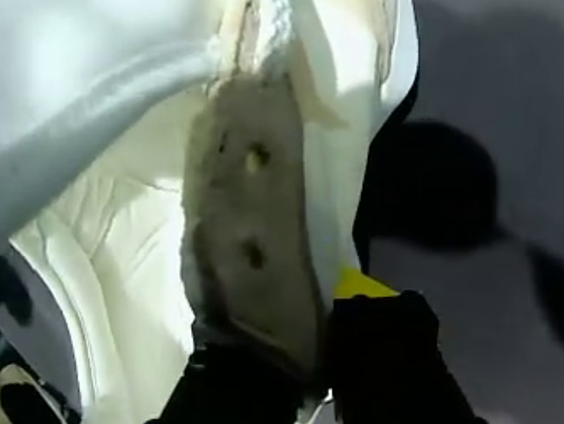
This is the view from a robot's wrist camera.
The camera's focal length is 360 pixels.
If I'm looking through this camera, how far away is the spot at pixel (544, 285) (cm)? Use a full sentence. The range from the camera to the spot at pixel (544, 285) is 15.4 cm.
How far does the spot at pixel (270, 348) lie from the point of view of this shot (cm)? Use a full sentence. The range from the camera to the spot at pixel (270, 348) is 7.5 cm.
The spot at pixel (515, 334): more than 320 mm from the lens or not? No.
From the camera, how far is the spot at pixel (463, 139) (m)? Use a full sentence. In this image, the depth of the spot at pixel (463, 139) is roughly 0.158 m.
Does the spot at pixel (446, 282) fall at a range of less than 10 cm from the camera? No.
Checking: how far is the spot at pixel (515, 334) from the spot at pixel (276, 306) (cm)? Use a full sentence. Measured in 3D, the distance from the spot at pixel (515, 334) to the spot at pixel (276, 306) is 16.5 cm.
